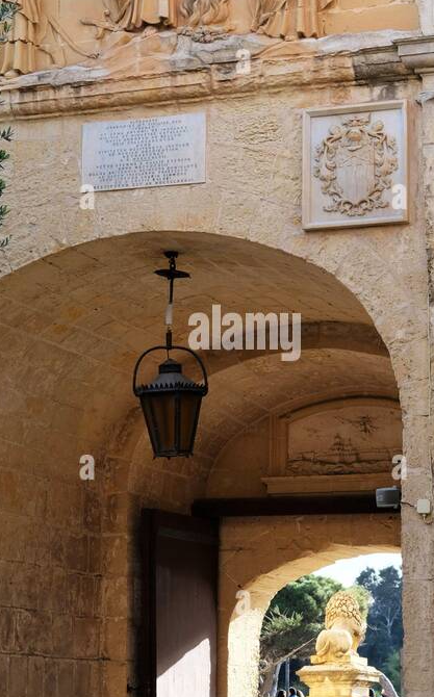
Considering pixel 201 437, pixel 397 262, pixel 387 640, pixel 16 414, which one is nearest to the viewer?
pixel 397 262

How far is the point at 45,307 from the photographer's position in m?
11.5

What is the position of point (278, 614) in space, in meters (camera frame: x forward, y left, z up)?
(52.87, -1.85, -8.01)

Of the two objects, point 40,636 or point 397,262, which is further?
point 40,636

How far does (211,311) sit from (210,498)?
303 cm

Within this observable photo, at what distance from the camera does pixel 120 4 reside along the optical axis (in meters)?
11.0

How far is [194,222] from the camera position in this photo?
1054 centimetres

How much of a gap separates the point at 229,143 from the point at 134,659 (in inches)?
188

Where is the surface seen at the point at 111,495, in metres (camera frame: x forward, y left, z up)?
(13.67, 0.82, -1.14)

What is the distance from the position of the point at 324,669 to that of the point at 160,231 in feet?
36.8

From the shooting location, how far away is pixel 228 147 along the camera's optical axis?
10.6 metres

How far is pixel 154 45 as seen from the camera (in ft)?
35.5

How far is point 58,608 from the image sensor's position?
42.0 ft

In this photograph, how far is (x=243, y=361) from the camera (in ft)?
46.0

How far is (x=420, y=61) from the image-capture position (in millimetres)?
10117

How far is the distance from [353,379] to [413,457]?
5105 mm

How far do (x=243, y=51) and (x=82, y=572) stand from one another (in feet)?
14.8

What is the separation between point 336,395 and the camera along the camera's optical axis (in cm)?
1525

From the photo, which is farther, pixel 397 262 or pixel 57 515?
pixel 57 515

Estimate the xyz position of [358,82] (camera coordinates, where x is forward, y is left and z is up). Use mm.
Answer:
(10340, -830, 1559)

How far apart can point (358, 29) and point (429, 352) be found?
2027 mm

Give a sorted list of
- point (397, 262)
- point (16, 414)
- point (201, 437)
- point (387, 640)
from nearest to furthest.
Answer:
point (397, 262), point (16, 414), point (201, 437), point (387, 640)
